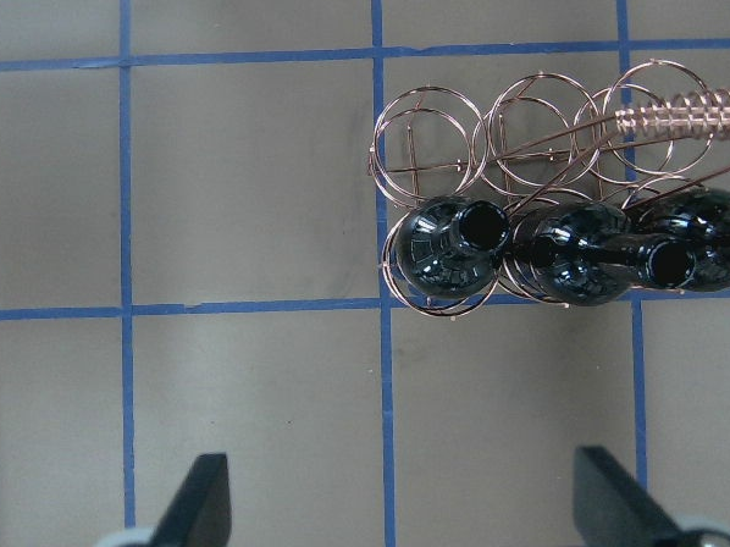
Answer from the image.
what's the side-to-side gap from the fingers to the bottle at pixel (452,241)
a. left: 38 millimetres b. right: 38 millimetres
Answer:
b
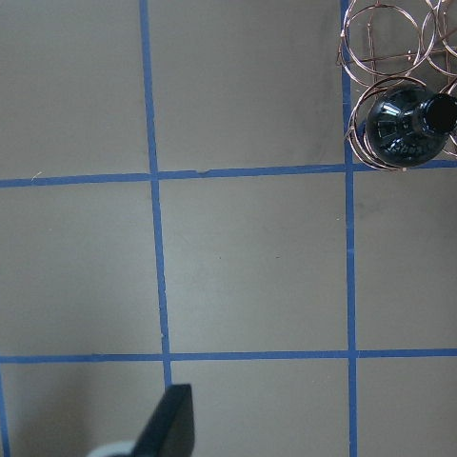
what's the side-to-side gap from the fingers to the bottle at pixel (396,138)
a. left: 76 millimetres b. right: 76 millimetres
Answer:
b
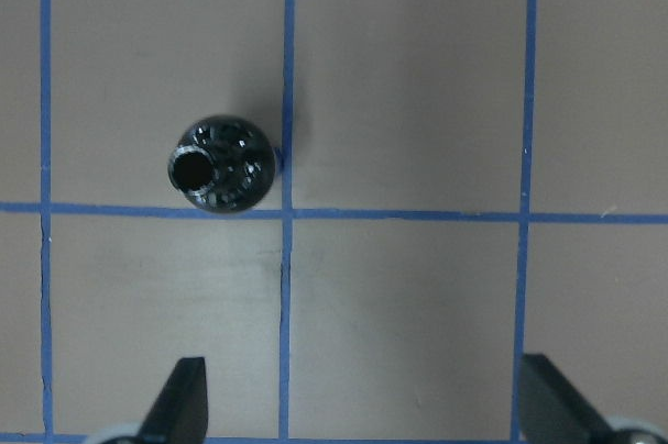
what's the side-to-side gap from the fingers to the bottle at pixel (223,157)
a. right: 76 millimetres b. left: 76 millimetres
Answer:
b
